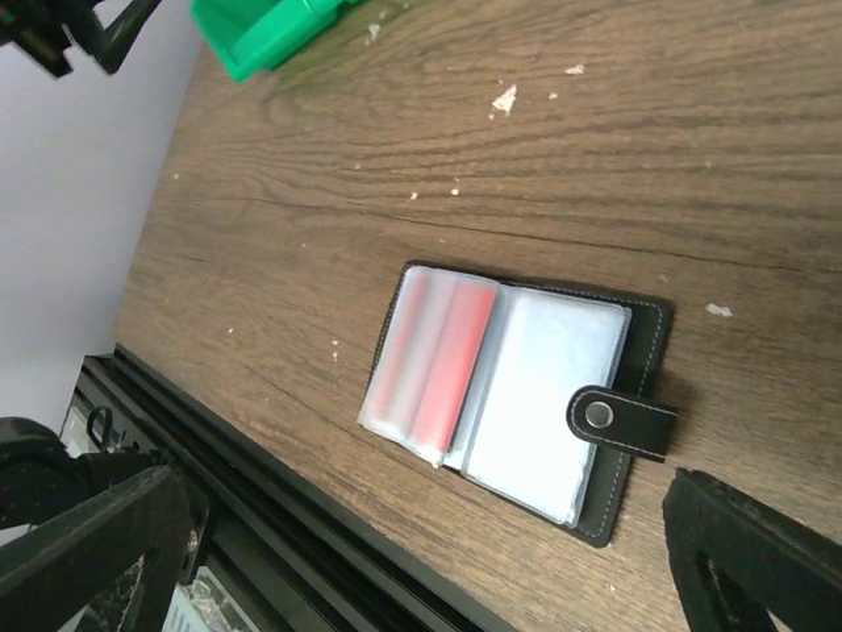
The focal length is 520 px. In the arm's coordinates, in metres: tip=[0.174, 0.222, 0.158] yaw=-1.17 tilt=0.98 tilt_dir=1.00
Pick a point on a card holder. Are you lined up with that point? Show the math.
Card holder: pixel (638, 427)
Where the gripper would land, going straight down: (664, 493)
Error right in the picture ≈ 0.001 m
Error up in the picture ≈ 0.023 m
Picture right, in the arm's axes = (cos(yaw), sin(yaw)) = (cos(-1.17), sin(-1.17)) = (0.390, -0.921)
Picture up, in the arm's axes = (-sin(yaw), cos(yaw)) = (0.921, 0.390)
Move = error right * picture right + error up * picture up = 0.001 * (0.390, -0.921) + 0.023 * (0.921, 0.390) = (0.022, 0.008) m
Target = tip + move = (0.174, 0.222) + (0.022, 0.008) = (0.196, 0.230) m
Length of the move = sqrt(0.022^2 + 0.008^2) = 0.023 m
Lined up (within 0.02 m)? 0.023 >= 0.02, so no
